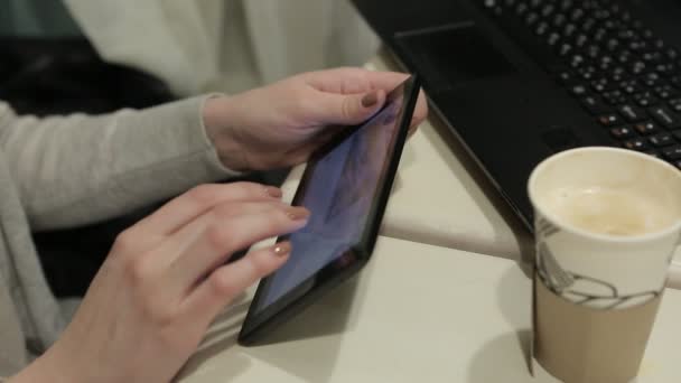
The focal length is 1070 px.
Length of the tablet?
A: 30 inches B: 62 inches C: 7 inches D: 15 inches
Answer: C: 7 inches
Looking at this photo, what's the depth of the tablet?
A: 16 inches B: 25 inches
Answer: B: 25 inches
